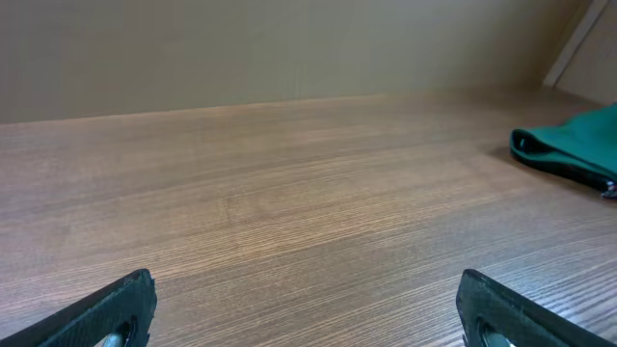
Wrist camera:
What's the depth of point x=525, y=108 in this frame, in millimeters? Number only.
713
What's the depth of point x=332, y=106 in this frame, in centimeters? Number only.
63.7
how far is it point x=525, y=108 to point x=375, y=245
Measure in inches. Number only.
24.2
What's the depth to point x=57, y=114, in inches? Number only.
20.0
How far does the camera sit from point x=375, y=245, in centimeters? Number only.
33.5
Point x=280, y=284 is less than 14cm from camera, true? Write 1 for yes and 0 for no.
0
